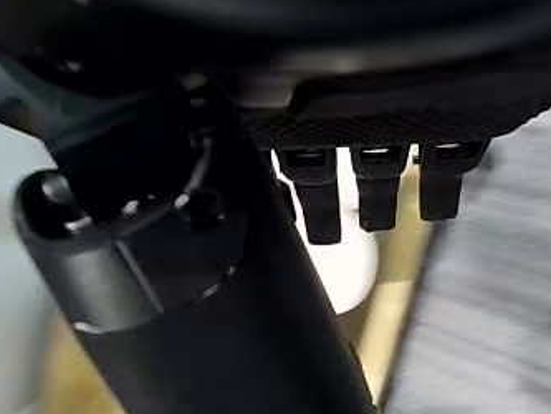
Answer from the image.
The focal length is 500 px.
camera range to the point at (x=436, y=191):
138 millimetres
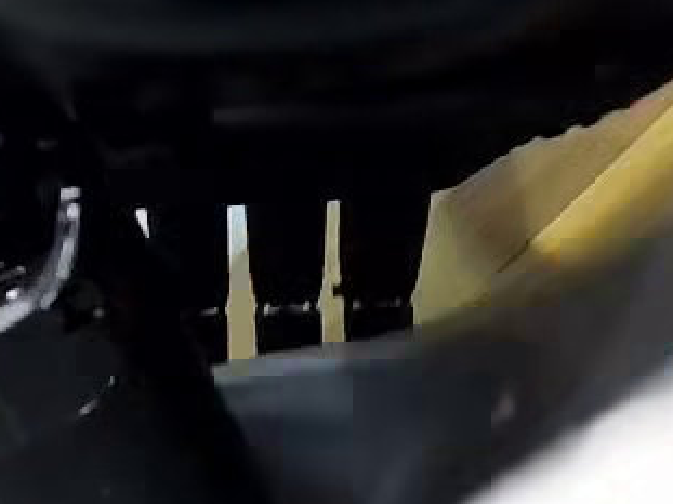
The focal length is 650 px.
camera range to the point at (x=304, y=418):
92 millimetres
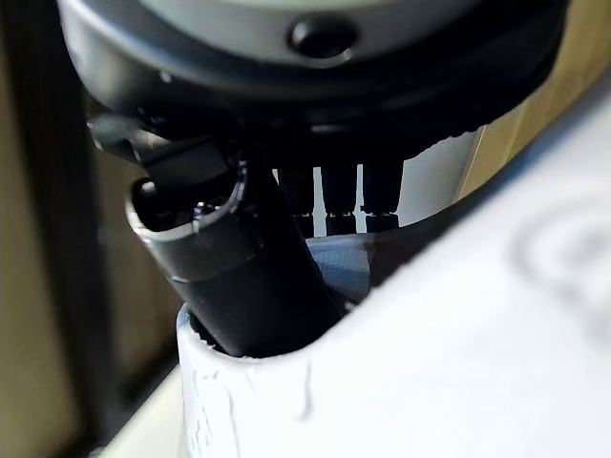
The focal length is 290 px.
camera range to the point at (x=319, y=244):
86 millimetres
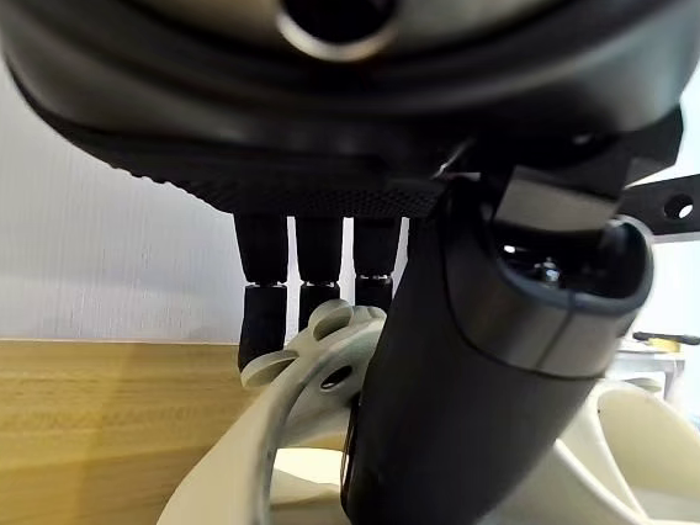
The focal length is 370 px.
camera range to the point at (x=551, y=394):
59 millimetres
